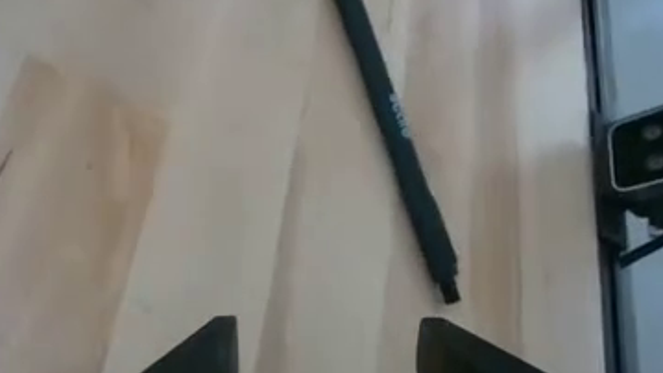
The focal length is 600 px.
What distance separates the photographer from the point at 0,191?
14.0 cm

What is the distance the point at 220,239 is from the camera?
0.176 meters

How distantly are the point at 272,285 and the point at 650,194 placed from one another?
222mm

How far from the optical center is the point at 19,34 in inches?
6.17

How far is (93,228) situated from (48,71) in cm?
4.5

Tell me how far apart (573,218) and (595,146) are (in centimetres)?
5.8

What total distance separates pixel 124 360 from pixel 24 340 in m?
0.025

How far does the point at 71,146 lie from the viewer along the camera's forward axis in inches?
6.12

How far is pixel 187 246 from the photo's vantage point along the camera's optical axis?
168mm

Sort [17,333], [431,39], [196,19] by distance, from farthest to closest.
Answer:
[431,39], [196,19], [17,333]

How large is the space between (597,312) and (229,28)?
222mm

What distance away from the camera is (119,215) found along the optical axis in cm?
15.8

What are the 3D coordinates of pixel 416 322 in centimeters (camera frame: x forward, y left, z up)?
(21.8, -3.1, -5.0)

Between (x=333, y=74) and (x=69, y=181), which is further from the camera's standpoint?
(x=333, y=74)

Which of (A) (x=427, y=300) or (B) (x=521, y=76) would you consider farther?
(B) (x=521, y=76)

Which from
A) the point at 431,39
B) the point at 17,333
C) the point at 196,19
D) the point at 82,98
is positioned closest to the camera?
the point at 17,333

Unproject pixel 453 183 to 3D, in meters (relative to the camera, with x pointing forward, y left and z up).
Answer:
(0.259, -0.051, 0.001)

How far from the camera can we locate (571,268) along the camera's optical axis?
297mm

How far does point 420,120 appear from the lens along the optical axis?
25.7cm

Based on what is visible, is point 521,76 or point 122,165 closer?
point 122,165

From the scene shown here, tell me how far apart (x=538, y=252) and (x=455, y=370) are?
21.0 cm

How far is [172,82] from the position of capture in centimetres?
18.4

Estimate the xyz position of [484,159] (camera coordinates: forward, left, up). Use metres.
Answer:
(0.280, -0.068, 0.011)
